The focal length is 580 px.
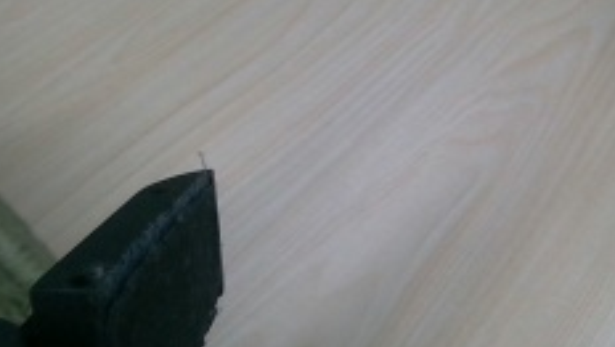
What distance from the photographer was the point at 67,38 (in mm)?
335

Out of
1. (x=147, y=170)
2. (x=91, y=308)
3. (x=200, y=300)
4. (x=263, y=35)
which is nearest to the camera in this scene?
(x=91, y=308)

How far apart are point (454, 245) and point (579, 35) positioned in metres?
0.158

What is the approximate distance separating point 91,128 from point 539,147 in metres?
0.225

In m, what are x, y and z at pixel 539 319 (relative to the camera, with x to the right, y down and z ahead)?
(0.100, 0.063, 0.237)

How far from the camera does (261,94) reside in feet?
1.010

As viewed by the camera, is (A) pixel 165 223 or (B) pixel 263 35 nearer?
(A) pixel 165 223

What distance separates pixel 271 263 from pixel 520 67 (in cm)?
17.3

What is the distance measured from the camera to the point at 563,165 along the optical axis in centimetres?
27.4

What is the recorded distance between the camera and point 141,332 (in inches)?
2.95

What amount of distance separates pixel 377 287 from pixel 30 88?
0.207 meters

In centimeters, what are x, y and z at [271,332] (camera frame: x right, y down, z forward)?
(-1.4, 6.6, 24.5)

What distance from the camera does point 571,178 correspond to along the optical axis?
0.270 meters

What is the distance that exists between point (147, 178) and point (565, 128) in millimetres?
211

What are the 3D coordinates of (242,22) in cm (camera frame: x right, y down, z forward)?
(-3.6, -8.6, 33.5)

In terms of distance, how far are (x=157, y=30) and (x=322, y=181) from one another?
135 millimetres

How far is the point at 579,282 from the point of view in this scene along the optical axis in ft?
0.799

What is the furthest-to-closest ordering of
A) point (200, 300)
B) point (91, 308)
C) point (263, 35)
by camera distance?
point (263, 35) → point (200, 300) → point (91, 308)

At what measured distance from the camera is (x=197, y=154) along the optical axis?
11.47 inches

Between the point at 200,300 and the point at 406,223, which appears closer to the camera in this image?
the point at 200,300

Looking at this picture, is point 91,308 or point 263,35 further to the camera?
point 263,35

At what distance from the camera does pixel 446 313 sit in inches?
9.53

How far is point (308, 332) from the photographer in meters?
0.244
